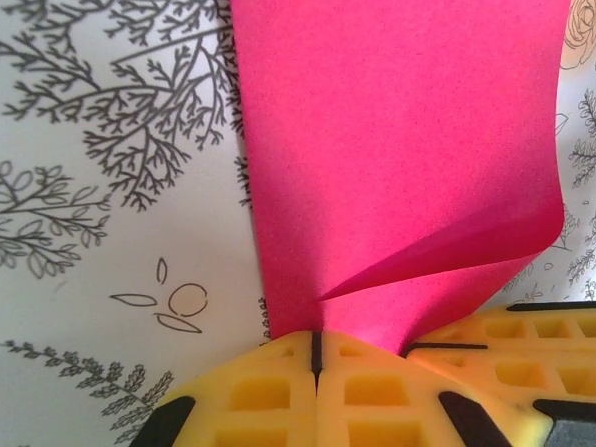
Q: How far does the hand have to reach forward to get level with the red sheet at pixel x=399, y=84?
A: Roughly 0.6 inches ahead of the tips.
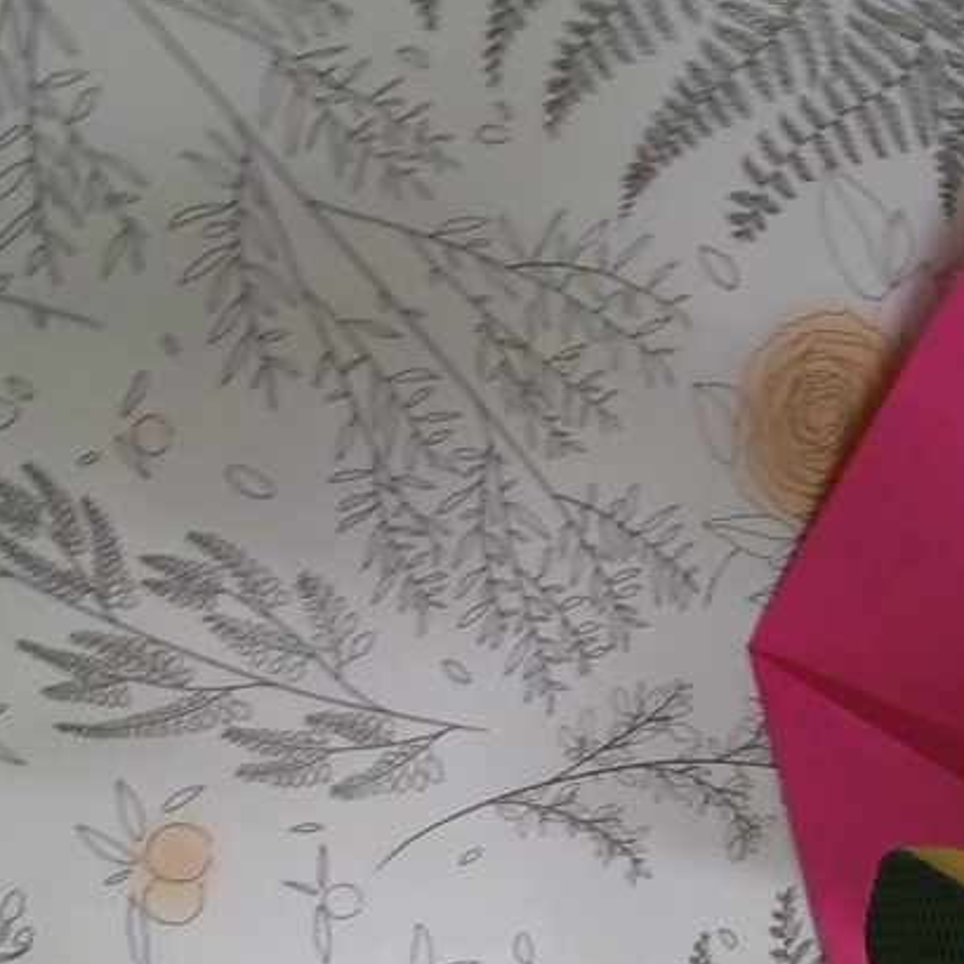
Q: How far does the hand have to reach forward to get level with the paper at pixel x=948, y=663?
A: Roughly 2.8 inches ahead of the tips.
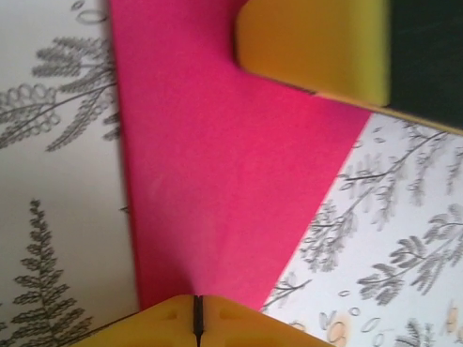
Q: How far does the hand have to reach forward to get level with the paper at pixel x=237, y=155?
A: Roughly 0.9 inches ahead of the tips.
